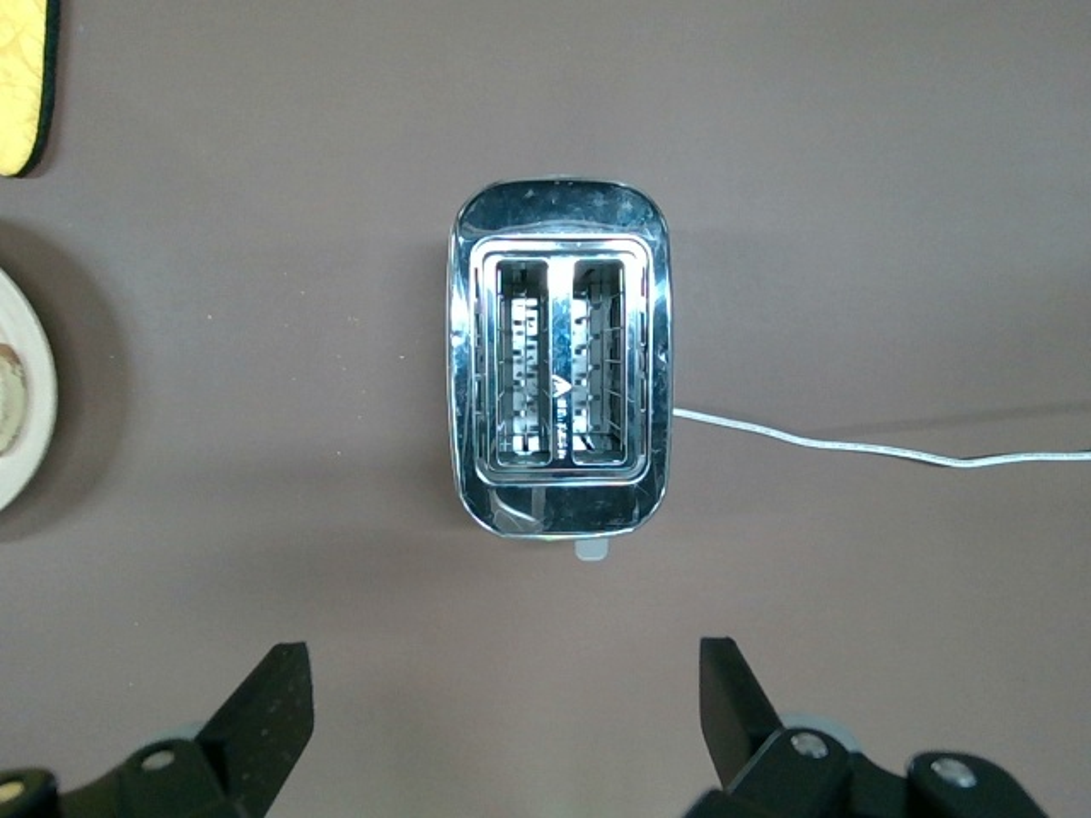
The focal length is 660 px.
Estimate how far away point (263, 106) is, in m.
0.596
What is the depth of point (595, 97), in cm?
60.7
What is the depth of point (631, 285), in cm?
45.1
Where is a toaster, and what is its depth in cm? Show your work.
Position in the image: (559, 358)
Opposite edges: (557, 179), (562, 537)
Apparent size = √((562 − 557)² + (537 − 179)²) = 358 px
Actual size ≈ 24.4 cm
Depth = focal length × actual size / apparent size = 660 × 24.4 / 358 = 45.0 cm
